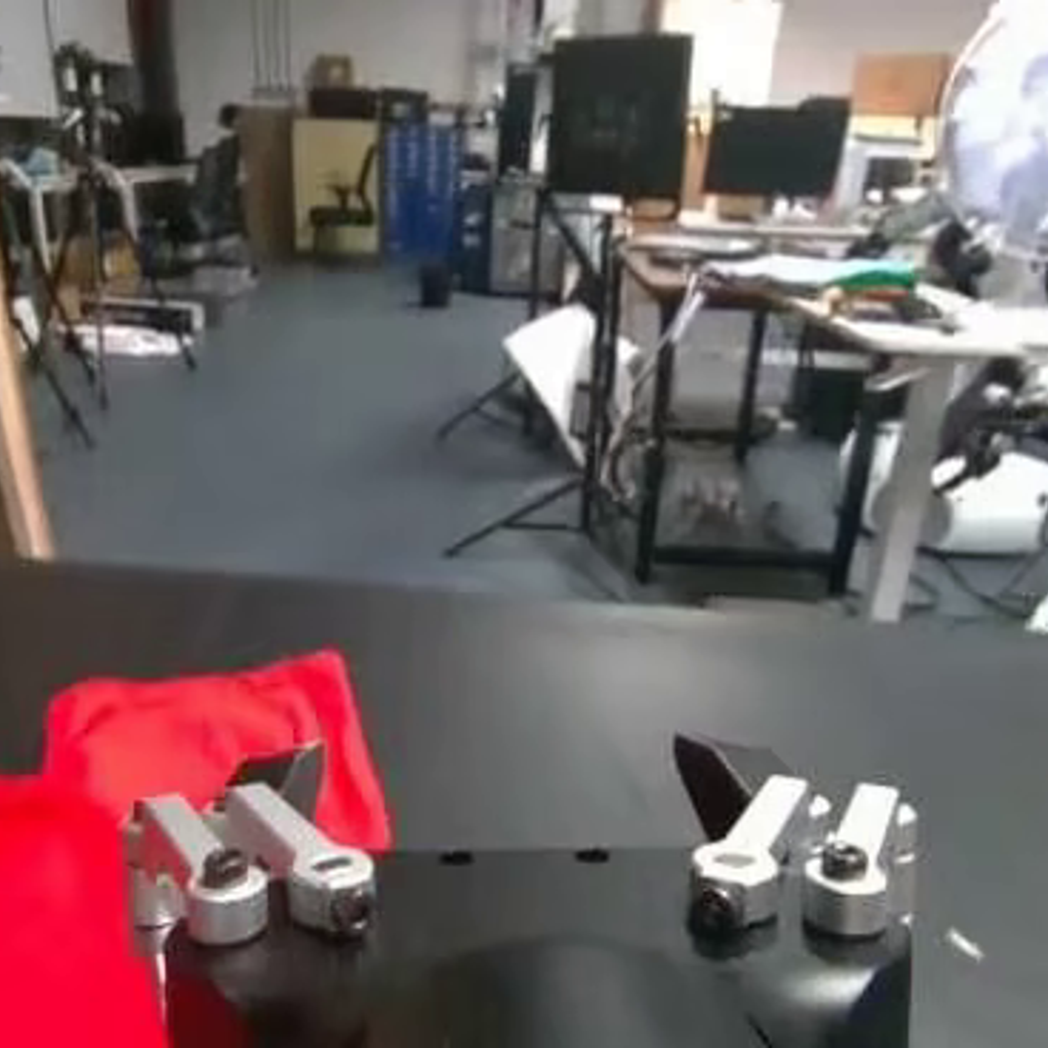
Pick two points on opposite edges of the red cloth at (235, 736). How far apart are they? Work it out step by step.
Actual size ≈ 15.0 cm
Endpoints: (48, 713), (367, 753)
Size in pixels = √((367 − 48)² + (753 − 713)²) = 321 px
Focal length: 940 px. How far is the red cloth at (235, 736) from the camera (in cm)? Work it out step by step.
Distance = focal length × actual size / size in pixels = 940 × 15.0 / 321 = 43.9 cm
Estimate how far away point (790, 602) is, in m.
2.272
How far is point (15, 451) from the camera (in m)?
1.098
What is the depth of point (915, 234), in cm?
262.5
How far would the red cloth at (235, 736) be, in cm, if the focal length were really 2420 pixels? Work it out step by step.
Distance = focal length × actual size / size in pixels = 2420 × 15.0 / 321 = 113.1 cm
